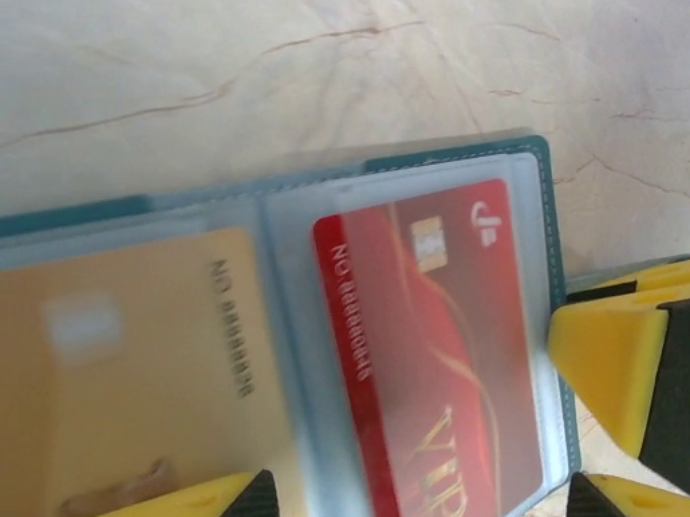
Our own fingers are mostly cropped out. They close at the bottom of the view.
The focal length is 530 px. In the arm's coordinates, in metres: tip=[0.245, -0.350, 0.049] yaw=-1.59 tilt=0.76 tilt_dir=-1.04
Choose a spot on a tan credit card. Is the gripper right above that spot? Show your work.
Tan credit card: pixel (130, 370)
Going straight down, the gripper lands at: (363, 468)
Gap right in the picture ≈ -0.041 m
Gap up in the picture ≈ 0.025 m
Picture right, in the arm's axes = (cos(yaw), sin(yaw)) = (cos(-1.59), sin(-1.59)) = (-0.019, -1.000)
Picture up, in the arm's axes = (-sin(yaw), cos(yaw)) = (1.000, -0.019)
Move = gap right * picture right + gap up * picture up = -0.041 * (-0.019, -1.000) + 0.025 * (1.000, -0.019) = (0.026, 0.041) m
Target = tip + move = (0.245, -0.350) + (0.026, 0.041) = (0.271, -0.309) m
Distance to move = sqrt(0.026^2 + 0.041^2) = 0.049 m
Lined up (within 0.02 m)? 0.049 >= 0.02, so no
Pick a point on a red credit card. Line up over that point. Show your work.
Red credit card: pixel (433, 370)
Going straight down, the gripper lands at: (363, 468)
Gap right in the picture ≈ 0.018 m
Gap up in the picture ≈ 0.017 m
Picture right, in the arm's axes = (cos(yaw), sin(yaw)) = (cos(-1.59), sin(-1.59)) = (-0.019, -1.000)
Picture up, in the arm's axes = (-sin(yaw), cos(yaw)) = (1.000, -0.019)
Move = gap right * picture right + gap up * picture up = 0.018 * (-0.019, -1.000) + 0.017 * (1.000, -0.019) = (0.017, -0.018) m
Target = tip + move = (0.245, -0.350) + (0.017, -0.018) = (0.262, -0.368) m
Distance to move = sqrt(0.017^2 + (-0.018)^2) = 0.025 m
Lined up before the move (within 0.02 m)? 0.025 >= 0.02, so no
